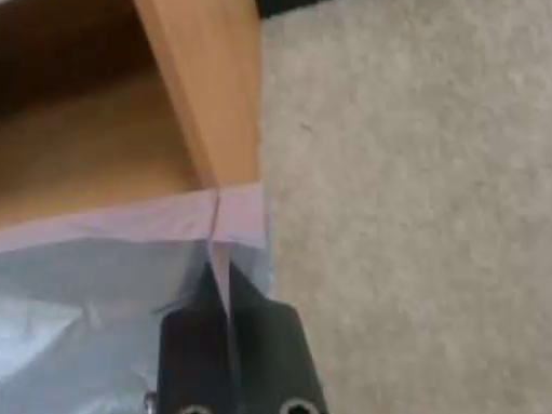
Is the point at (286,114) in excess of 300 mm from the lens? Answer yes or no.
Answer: Yes.
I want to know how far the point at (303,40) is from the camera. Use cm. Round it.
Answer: 70 cm.
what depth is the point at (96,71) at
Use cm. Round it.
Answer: That's 63 cm.
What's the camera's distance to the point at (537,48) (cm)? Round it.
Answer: Somewhere near 62 cm.
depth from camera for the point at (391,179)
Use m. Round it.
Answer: 0.57 m.
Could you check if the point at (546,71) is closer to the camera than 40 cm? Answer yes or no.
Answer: No.
